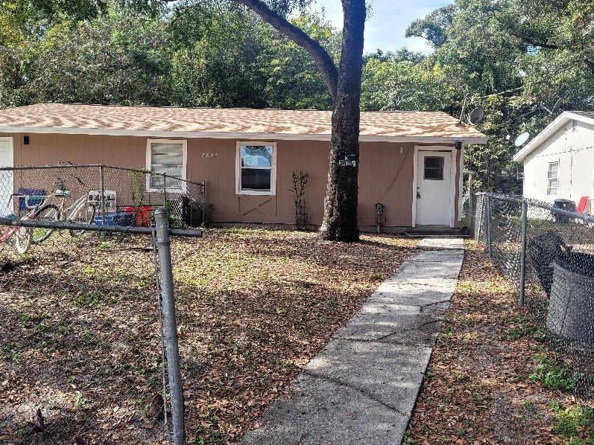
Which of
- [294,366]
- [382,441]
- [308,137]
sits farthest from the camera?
[308,137]

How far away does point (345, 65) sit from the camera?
412 inches

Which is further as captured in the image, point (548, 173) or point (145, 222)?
point (548, 173)

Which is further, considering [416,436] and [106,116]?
[106,116]

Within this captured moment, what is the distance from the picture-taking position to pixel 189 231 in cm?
285

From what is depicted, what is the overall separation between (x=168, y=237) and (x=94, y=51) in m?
24.0

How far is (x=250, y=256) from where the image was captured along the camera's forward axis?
909 centimetres

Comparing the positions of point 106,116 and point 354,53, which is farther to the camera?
point 106,116

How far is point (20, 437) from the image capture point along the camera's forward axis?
3.18 metres

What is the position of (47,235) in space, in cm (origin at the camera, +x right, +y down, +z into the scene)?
(-389, 20, 857)

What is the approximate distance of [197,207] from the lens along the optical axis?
44.6 ft

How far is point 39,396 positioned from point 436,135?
11.0 m

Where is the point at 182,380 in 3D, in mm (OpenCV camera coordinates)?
(-827, 1149, 3982)

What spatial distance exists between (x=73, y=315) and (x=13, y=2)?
8.94m

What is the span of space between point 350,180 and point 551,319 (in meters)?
6.05

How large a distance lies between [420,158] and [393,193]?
1.15 meters

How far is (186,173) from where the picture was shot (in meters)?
14.1

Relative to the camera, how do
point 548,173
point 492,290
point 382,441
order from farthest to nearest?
point 548,173 → point 492,290 → point 382,441

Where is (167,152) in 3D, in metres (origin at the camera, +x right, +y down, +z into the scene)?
(-3.34, -1.79, 14.16)

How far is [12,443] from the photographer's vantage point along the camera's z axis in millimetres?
3096

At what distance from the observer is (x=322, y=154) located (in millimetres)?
13879

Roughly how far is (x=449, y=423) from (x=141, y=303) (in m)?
3.56

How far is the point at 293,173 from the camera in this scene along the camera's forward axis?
1392 centimetres
